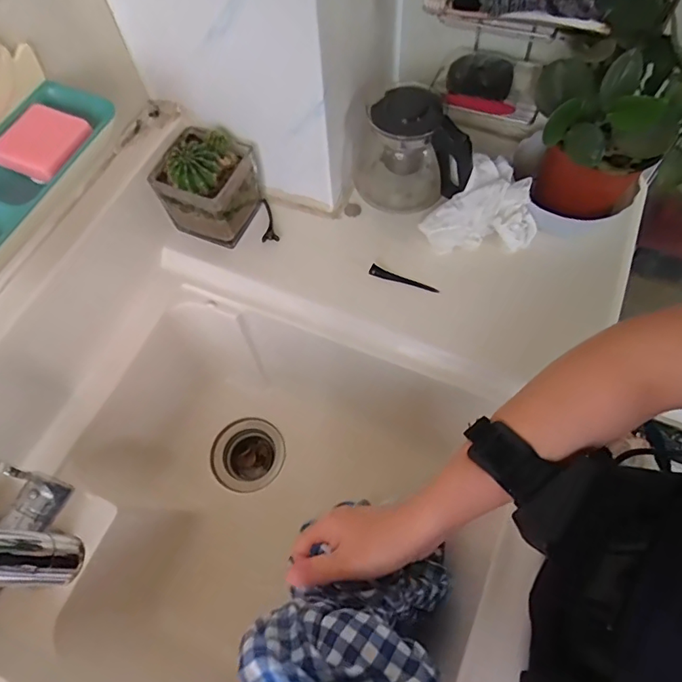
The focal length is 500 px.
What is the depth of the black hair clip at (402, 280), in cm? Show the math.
Endpoints: (370, 266), (436, 293)
Actual span ≈ 8.6 cm
Span in pixels = sqrt((436 - 370)^2 + (293 - 266)^2) = 71 px
Distance = focal length * actual span / span in pixels = 500 * 8.6 / 71 = 60.6 cm
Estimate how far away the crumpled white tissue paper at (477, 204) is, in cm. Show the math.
Endpoints: (418, 226), (536, 226)
Actual span ≈ 14.2 cm
Span in pixels = 536 - 418 = 118 px
Distance = focal length * actual span / span in pixels = 500 * 14.2 / 118 = 60.2 cm
